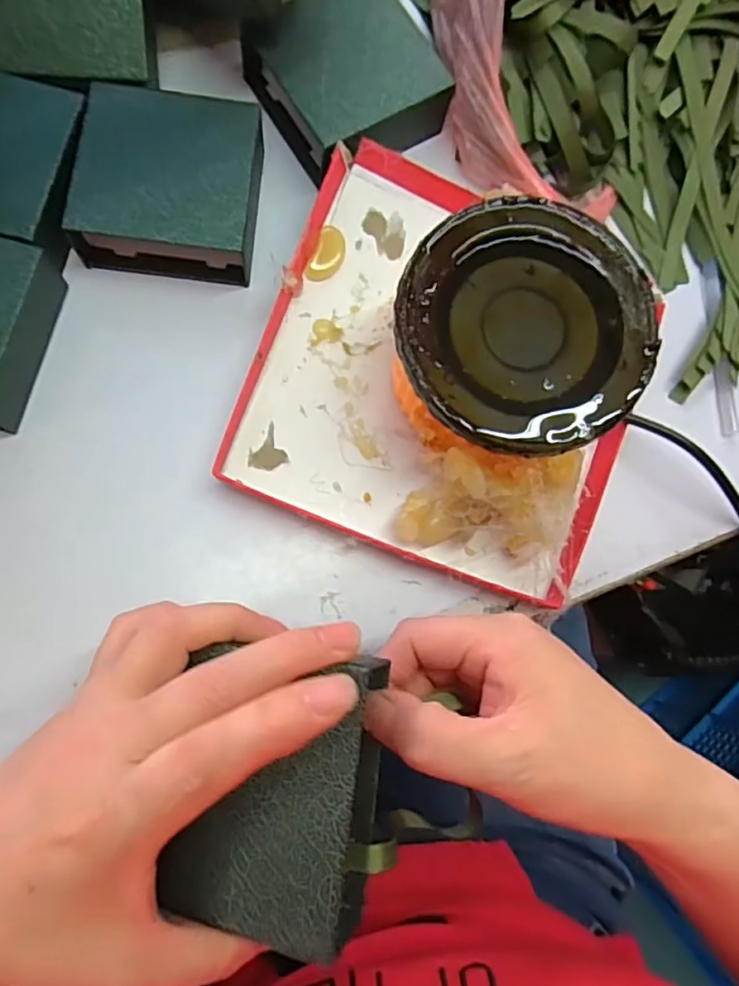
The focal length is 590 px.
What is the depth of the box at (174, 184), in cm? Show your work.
Edge pixels: (71, 172), (260, 195)
Actual span ≈ 10.5 cm
Apparent span = √((260 − 71)² + (195 − 172)²) = 190 px
Depth = focal length × actual span / apparent span = 590 × 10.5 / 190 = 32.6 cm
